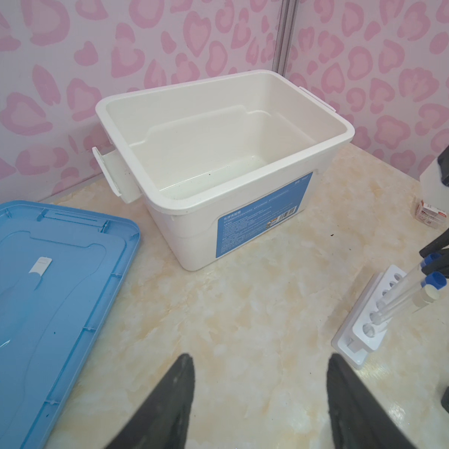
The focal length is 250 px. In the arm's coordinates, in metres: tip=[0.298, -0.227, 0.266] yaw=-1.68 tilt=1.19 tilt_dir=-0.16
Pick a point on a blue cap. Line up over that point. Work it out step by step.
Blue cap: at (436, 279)
Going straight down, the gripper lands at: (227, 431)
Offset right in the image ≈ 0.193 m
Offset up in the image ≈ 0.100 m
Image right, in the arm's axes = (cos(yaw), sin(yaw)) = (cos(-1.68), sin(-1.68)) = (-0.109, -0.994)
Image up, in the arm's axes = (-sin(yaw), cos(yaw)) = (0.994, -0.109)
Move = offset right * image right + offset up * image up = 0.193 * (-0.109, -0.994) + 0.100 * (0.994, -0.109) = (0.078, -0.203) m
Target = tip + move = (0.298, -0.227) + (0.078, -0.203) = (0.376, -0.430) m
Distance to move = sqrt(0.078^2 + (-0.203)^2) = 0.217 m
Already lined up (within 0.02 m)? 0.217 >= 0.02, so no
